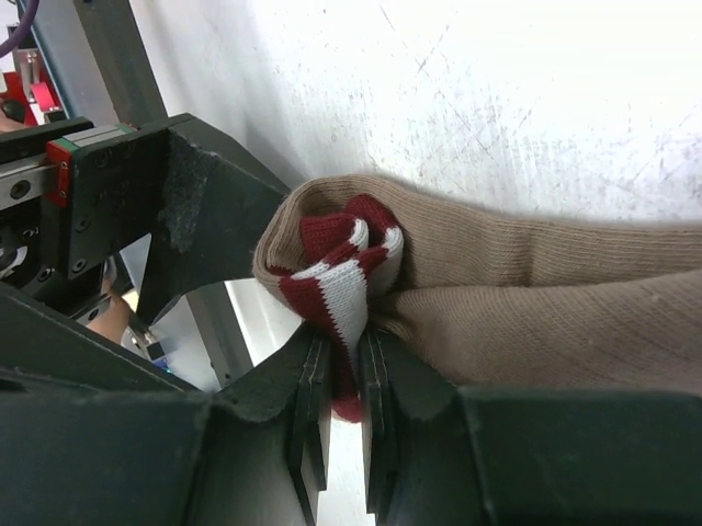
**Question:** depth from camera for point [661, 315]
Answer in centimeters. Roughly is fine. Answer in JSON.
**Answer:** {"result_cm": 7}

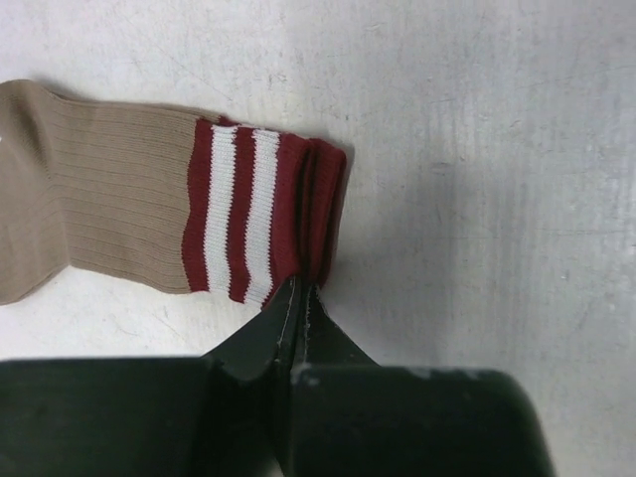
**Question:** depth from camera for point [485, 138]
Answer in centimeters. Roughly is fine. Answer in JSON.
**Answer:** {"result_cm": 11}

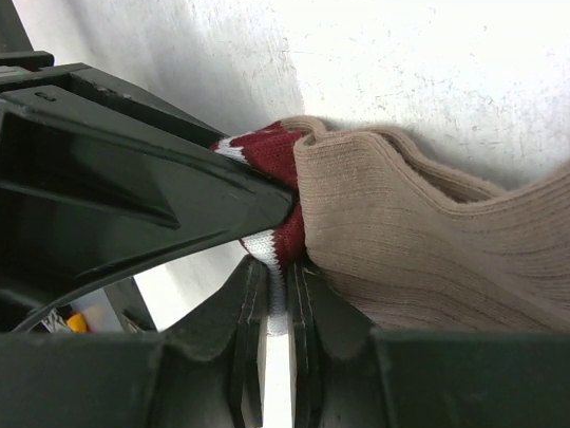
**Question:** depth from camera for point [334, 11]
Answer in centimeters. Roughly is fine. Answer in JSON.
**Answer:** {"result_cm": 10}

